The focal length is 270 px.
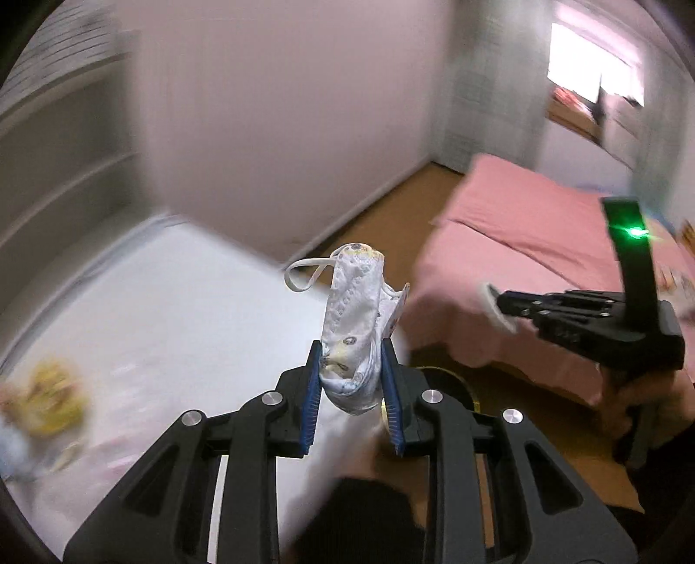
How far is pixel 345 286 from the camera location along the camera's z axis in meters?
0.122

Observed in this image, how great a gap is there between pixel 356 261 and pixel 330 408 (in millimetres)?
120

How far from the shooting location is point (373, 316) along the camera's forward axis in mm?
116

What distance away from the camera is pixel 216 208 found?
0.670m

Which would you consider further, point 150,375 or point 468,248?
point 468,248

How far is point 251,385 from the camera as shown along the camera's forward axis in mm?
189

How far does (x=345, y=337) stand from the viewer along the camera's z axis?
11.1 cm

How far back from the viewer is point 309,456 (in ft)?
0.506

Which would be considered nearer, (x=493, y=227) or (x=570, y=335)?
(x=570, y=335)

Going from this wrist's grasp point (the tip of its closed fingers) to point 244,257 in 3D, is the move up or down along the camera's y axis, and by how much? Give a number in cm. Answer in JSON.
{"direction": "up", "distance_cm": 6.3}

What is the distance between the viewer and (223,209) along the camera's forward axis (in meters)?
0.697

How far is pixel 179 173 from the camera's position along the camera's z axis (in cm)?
51.2

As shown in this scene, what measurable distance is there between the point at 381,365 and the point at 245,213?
2.616ft

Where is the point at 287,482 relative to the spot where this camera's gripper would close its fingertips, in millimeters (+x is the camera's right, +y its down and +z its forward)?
(-40, 100, 8)

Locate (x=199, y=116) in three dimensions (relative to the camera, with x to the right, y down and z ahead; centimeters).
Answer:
(-35.9, -39.7, 47.7)

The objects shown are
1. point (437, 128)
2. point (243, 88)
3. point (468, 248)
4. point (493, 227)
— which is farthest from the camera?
point (437, 128)

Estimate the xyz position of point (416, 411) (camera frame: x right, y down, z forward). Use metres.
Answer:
(0.021, 0.040, 0.074)

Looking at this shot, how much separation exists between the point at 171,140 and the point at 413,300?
2.286 ft

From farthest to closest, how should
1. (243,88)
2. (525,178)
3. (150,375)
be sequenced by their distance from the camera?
(525,178)
(243,88)
(150,375)

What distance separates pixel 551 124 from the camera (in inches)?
63.70

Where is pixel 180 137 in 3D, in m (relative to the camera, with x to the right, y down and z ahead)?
(-0.390, -0.336, 0.464)

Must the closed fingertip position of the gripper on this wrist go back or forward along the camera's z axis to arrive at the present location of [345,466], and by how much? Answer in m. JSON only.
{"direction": "forward", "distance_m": 0.021}

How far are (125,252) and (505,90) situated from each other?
2.883 meters

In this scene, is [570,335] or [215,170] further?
[215,170]

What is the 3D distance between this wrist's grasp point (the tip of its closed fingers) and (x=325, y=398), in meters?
0.080

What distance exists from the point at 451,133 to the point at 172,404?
292.5cm

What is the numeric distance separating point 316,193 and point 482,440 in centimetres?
111.3
